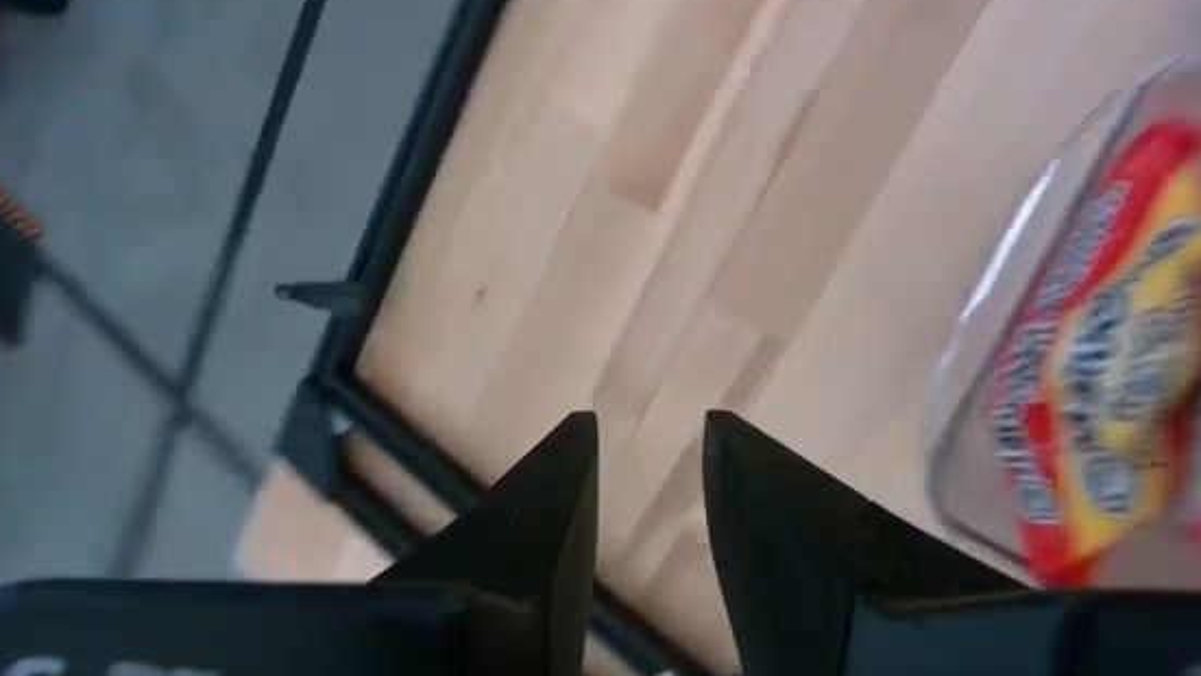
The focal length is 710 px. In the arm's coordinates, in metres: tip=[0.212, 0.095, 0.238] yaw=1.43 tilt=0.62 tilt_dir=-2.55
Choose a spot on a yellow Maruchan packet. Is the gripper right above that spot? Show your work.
Yellow Maruchan packet: at (1125, 310)
Going straight down, the gripper lands at: (830, 400)
Gap right in the image: about 0.097 m
Gap up in the image: about 0.029 m
Image right, in the arm's axes = (cos(yaw), sin(yaw)) = (cos(1.43), sin(1.43)) = (0.140, 0.990)
Image up, in the arm's axes = (-sin(yaw), cos(yaw)) = (-0.990, 0.140)
Move = gap right * image right + gap up * image up = 0.097 * (0.140, 0.990) + 0.029 * (-0.990, 0.140) = (-0.015, 0.100) m
Goal = tip + move = (0.212, 0.095) + (-0.015, 0.100) = (0.197, 0.195) m
Length of the move = sqrt((-0.015)^2 + 0.100^2) = 0.101 m
Lined up (within 0.02 m)? 0.101 >= 0.02, so no
